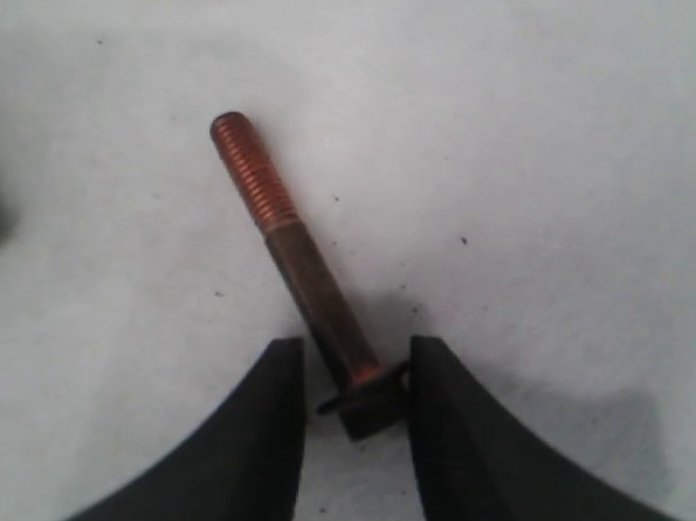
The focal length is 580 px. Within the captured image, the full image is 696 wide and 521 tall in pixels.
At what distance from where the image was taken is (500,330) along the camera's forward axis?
0.13m

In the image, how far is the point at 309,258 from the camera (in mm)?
119

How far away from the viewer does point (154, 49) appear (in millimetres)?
137

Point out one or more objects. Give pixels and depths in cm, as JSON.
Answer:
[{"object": "bolt", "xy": [316, 282], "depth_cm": 11.8}, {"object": "white desk", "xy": [560, 126], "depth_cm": 13.2}]

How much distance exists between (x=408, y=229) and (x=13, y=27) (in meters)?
0.11

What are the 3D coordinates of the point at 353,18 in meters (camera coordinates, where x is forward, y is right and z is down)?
(0.136, 0.001, -0.058)

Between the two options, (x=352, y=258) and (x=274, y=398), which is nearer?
(x=274, y=398)

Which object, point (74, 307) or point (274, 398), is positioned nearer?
point (274, 398)

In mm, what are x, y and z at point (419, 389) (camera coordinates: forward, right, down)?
(107, 13, 24)

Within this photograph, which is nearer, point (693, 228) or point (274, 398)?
point (274, 398)

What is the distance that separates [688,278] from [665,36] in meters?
0.06

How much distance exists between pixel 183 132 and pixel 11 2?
0.05 metres

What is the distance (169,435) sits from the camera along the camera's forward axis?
0.13 m

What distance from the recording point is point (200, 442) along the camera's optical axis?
0.08 meters

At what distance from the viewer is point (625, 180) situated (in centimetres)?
13.1

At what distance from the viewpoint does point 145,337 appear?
131 millimetres

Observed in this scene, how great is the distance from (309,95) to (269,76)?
11 mm

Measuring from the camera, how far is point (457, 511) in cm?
8.0
